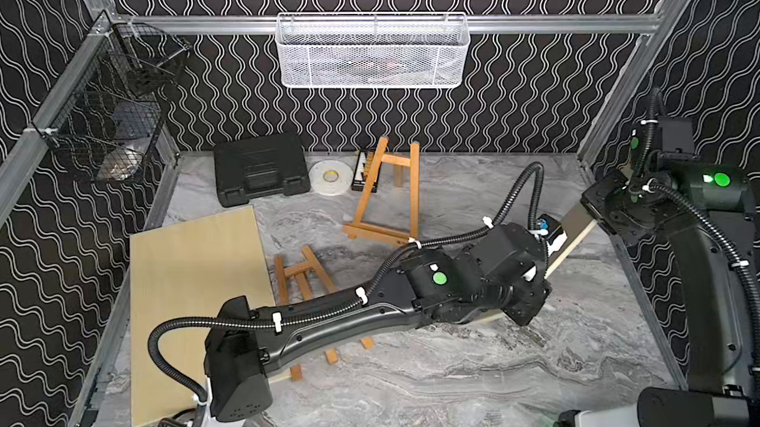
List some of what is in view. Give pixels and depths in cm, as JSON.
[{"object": "small black tray box", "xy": [356, 184], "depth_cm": 114.3}, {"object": "black plastic tool case", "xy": [245, 169], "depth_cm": 112.0}, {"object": "white wire mesh basket", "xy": [394, 46], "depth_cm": 61.1}, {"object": "white tape roll", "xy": [327, 177], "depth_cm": 117.9}]
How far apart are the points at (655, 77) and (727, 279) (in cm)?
74.6
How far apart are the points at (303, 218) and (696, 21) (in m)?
0.936
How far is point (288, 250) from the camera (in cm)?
103.6
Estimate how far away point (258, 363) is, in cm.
43.0
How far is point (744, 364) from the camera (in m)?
0.402
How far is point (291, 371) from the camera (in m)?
0.856
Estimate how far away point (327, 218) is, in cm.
109.6
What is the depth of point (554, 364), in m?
0.870
